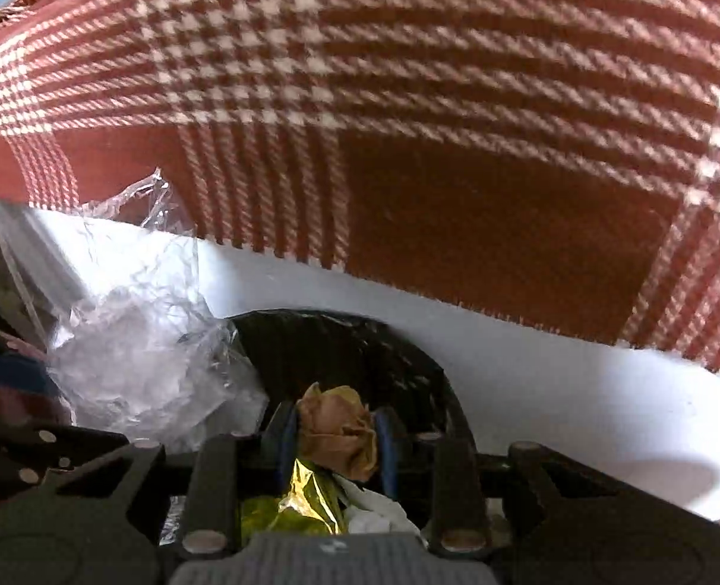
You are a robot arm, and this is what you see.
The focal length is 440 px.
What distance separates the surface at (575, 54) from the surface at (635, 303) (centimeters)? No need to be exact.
9 cm
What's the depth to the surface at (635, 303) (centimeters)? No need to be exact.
14 cm
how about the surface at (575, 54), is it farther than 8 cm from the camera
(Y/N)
Y
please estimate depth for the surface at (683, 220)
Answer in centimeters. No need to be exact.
11 cm
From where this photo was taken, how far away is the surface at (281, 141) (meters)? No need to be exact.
0.17 m
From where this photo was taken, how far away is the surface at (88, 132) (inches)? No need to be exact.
8 in
